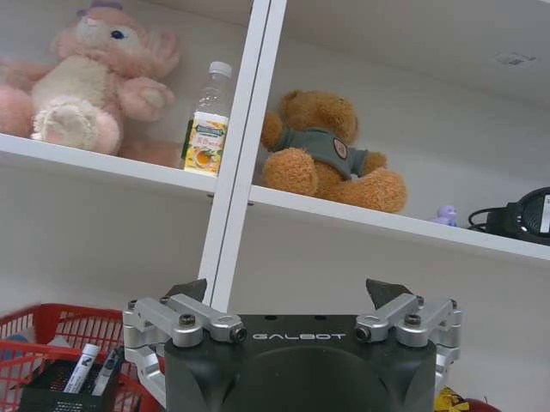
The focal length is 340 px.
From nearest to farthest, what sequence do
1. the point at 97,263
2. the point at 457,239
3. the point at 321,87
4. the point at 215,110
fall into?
the point at 457,239, the point at 215,110, the point at 97,263, the point at 321,87

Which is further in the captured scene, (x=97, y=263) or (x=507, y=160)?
(x=507, y=160)

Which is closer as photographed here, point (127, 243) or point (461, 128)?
point (127, 243)

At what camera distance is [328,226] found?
56.7cm

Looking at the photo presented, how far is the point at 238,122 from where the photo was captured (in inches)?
14.90

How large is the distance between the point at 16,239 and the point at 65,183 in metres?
0.119

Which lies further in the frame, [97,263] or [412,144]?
[412,144]

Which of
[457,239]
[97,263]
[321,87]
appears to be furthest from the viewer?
[321,87]

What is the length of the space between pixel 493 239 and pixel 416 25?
35.7 cm

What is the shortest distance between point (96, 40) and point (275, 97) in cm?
29.7

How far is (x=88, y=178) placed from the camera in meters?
0.500

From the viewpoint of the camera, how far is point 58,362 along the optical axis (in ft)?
1.228

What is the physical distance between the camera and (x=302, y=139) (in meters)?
0.516

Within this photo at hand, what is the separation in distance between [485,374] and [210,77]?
748 mm

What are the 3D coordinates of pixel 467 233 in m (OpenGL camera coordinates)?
(0.241, -0.030, -0.411)

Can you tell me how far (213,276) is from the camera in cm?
36.6

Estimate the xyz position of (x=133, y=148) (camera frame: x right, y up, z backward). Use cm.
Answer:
(-22.0, 9.7, -53.2)

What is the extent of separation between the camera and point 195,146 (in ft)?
1.314

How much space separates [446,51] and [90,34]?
57.3cm

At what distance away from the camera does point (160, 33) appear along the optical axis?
1.731ft

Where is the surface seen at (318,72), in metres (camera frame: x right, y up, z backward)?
(0.088, 0.259, -0.637)

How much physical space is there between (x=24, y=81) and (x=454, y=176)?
0.751 metres

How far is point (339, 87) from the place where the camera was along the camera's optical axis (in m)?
0.642
